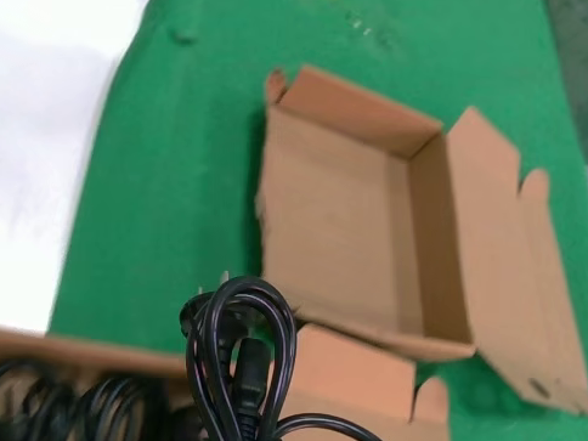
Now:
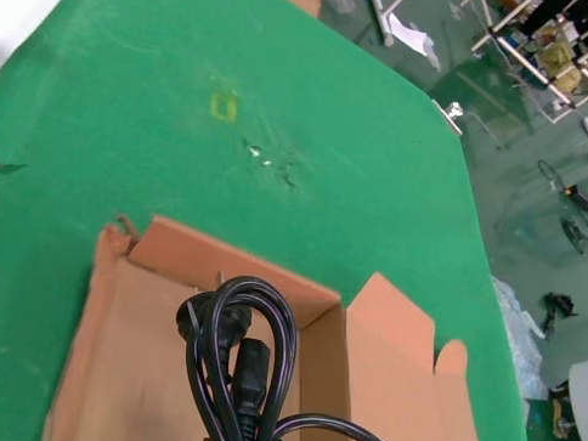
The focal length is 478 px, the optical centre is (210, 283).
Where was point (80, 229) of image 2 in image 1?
[242, 86]
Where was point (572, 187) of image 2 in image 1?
out of view
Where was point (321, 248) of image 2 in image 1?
[417, 99]
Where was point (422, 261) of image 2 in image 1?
[504, 109]
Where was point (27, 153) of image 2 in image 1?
[198, 32]
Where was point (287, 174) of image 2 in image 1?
[384, 39]
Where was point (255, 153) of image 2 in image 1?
[356, 24]
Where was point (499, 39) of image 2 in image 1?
out of view
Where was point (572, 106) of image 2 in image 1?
out of view
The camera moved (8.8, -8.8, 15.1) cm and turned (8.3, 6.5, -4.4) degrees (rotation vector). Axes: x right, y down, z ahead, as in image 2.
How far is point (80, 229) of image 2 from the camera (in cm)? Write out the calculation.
In image 1: (242, 86)
Lens distortion: small
With the camera's turn undone = (242, 86) rotated by (-8.3, -6.5, 4.4) degrees = (199, 164)
Shift in x = 199 − 80 = 119 px
Pixels from centre = 199 − 210 = -11 px
Depth = (focal length × move right − pixels from centre × move ahead) ÷ shift = (478 × 8.8 − (-11) × 15.1) ÷ 119 = (4206.4 − (-166.1)) ÷ 119 = 4372.5 ÷ 119 = 36.7 cm
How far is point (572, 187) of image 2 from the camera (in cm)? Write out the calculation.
In image 1: out of view, so can't triangulate
Depth ≈ 353.4 cm
